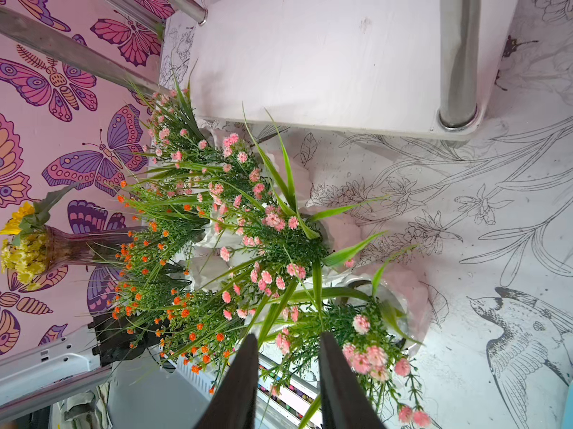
Going by the hand-eye camera, the hand must shift toward the metal leg located at x=459, y=14 up.
To center on the metal leg located at x=459, y=14, the arm must translate right.
